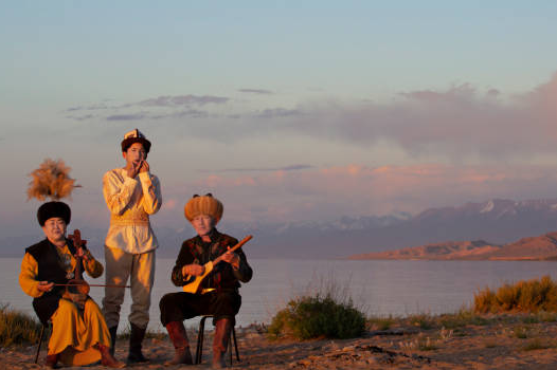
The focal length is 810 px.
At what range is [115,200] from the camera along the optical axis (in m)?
7.70

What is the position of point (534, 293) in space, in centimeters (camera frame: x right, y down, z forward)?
(460, 195, 1444)

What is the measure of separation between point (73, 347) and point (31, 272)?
0.83 metres

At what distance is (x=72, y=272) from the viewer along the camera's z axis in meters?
7.63

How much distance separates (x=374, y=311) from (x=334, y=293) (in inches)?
393

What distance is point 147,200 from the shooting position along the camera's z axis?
776cm

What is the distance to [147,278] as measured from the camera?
7814mm

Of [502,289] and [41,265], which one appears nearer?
[41,265]

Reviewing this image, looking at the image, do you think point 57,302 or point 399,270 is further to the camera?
point 399,270

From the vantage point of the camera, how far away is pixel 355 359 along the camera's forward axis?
7.27 metres

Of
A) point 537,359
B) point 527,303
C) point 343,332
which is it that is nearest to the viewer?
point 537,359

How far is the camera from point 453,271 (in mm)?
68938

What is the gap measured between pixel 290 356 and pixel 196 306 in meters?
1.29

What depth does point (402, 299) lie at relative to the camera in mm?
26864

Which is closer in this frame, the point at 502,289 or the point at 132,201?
the point at 132,201

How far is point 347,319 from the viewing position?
10068mm

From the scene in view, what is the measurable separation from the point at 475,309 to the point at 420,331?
15.2ft

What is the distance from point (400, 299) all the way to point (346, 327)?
1732 cm

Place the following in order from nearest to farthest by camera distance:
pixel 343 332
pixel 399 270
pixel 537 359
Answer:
pixel 537 359 < pixel 343 332 < pixel 399 270

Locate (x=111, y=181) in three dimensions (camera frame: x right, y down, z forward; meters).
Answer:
(-1.61, -0.04, 7.81)

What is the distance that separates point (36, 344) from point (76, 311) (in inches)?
130

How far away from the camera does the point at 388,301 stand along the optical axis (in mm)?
25292

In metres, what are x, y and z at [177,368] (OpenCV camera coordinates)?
(-0.95, 1.72, 7.57)
